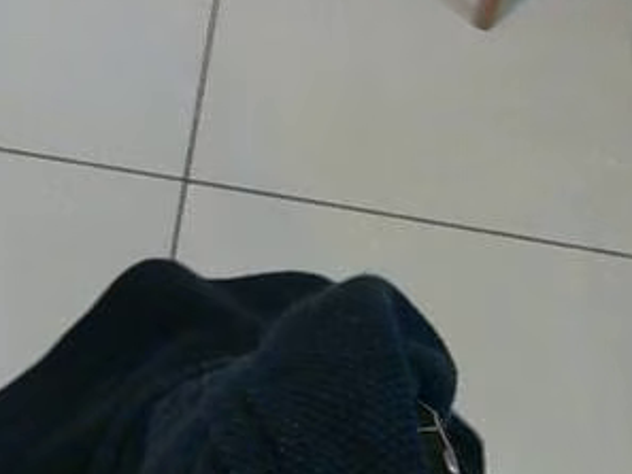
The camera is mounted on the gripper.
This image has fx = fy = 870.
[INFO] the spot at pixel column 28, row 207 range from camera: 0.817 meters
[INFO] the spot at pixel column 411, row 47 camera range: 0.966 meters
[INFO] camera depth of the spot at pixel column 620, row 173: 0.947 meters
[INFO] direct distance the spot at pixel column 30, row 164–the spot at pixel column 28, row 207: 0.045 meters
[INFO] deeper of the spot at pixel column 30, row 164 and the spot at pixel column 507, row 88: the spot at pixel column 507, row 88
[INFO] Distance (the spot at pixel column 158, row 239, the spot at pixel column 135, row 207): 0.040 meters
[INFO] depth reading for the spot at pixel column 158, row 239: 0.823 meters
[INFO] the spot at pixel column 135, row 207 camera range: 0.834 meters
